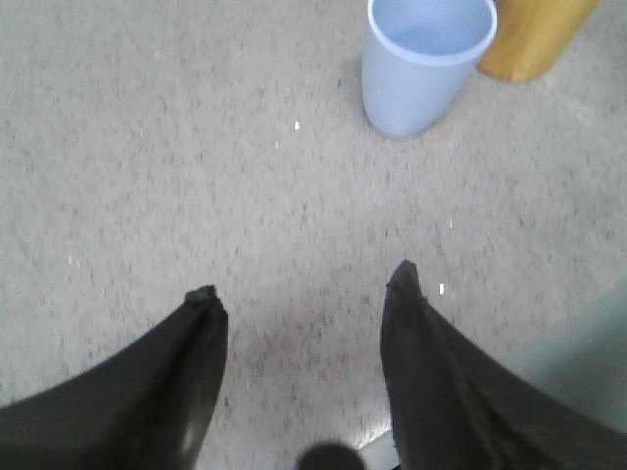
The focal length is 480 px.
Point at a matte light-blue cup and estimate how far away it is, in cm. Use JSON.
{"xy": [425, 44], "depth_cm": 35.2}
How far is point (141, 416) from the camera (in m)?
0.070
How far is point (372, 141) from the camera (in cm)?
37.7
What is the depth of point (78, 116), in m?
0.379
